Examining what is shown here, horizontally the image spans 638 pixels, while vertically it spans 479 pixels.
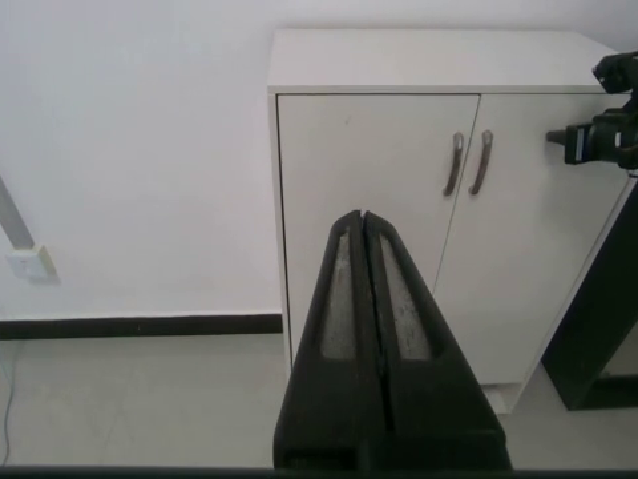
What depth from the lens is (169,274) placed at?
1.09 metres

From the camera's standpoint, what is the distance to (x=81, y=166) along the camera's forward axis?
2.946ft

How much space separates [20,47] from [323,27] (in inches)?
20.65

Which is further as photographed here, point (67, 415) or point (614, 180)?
point (67, 415)

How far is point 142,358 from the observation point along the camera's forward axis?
3.790 feet

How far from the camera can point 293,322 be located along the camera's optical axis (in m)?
0.76

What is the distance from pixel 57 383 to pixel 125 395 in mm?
185

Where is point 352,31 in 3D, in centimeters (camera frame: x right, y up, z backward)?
(5.8, 35.6, -74.5)

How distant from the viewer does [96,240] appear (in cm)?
101.3

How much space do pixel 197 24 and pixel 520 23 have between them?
57.1cm

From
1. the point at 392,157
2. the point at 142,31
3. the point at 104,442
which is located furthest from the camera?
the point at 104,442

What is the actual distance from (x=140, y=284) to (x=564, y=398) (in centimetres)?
110.5

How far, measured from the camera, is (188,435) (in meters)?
1.01

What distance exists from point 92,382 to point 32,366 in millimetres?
177

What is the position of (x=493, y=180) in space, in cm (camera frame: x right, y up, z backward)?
(25.2, 8.5, -61.9)

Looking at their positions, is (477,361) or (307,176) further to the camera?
(477,361)

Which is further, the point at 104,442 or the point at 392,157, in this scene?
the point at 104,442

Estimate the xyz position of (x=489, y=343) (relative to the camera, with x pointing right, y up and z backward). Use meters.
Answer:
(0.344, -0.210, -0.863)

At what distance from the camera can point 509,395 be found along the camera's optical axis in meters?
1.02

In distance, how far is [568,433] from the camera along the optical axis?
1.03 m

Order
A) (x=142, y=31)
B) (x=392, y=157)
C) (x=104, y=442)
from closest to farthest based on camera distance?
(x=392, y=157) < (x=142, y=31) < (x=104, y=442)

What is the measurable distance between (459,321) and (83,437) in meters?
0.89

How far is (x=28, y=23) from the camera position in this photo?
0.74 metres
